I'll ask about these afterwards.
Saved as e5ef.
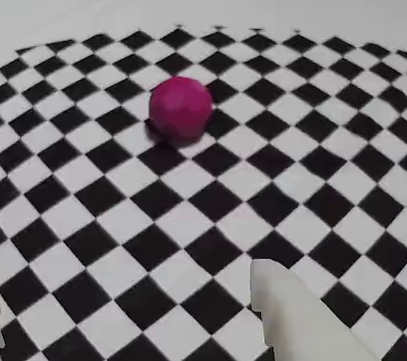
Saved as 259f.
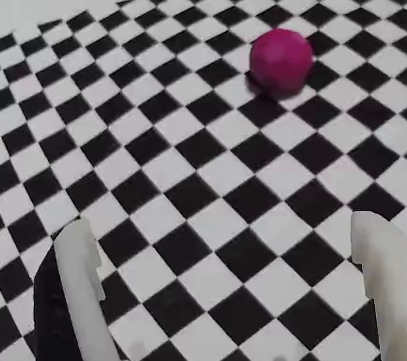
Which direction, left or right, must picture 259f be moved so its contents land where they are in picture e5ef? left
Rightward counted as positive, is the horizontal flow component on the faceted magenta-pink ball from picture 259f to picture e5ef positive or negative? negative
